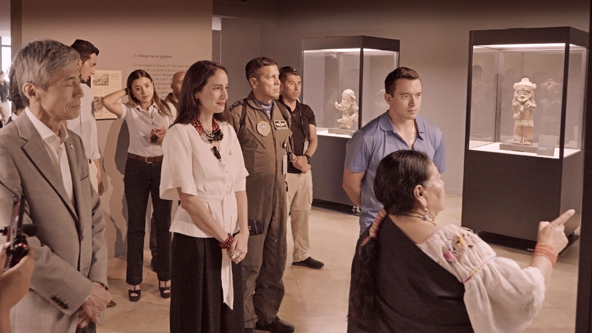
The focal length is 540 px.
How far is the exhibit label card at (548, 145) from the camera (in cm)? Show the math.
Opposite edges: (548, 135), (545, 155)
Physical size ~ 19.5 cm
Size in pixels = sqrt((548 - 545)**2 + (155 - 135)**2) = 20 px
Distance from the camera = focal length * physical size / size in pixels = 540 * 19.5 / 20 = 526.5 cm
